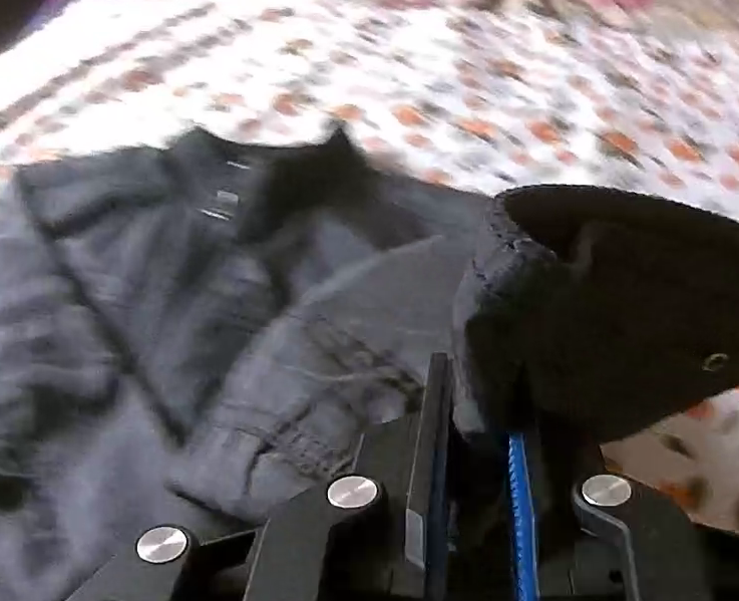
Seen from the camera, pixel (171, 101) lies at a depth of 643 mm.
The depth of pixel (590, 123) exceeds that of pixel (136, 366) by 202 mm.
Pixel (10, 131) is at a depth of 588 mm.
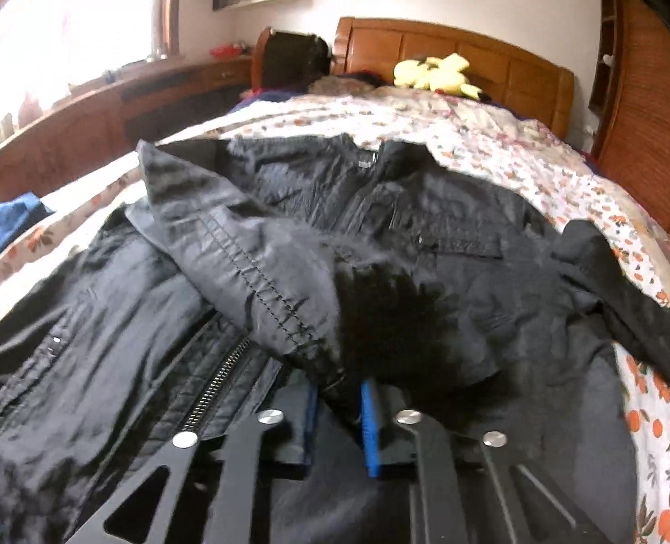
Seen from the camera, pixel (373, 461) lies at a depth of 62 mm.
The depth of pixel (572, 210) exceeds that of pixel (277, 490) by 293 mm.
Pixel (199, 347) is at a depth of 149 mm.
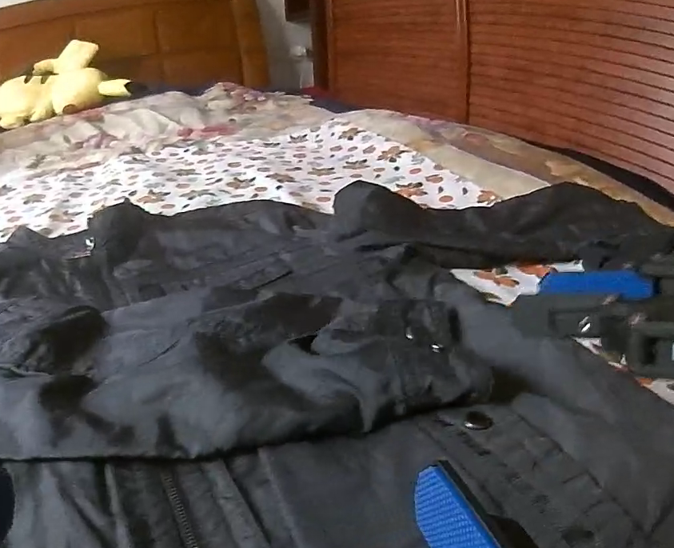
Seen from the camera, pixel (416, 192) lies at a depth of 693 mm.
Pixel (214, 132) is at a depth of 1236 mm.
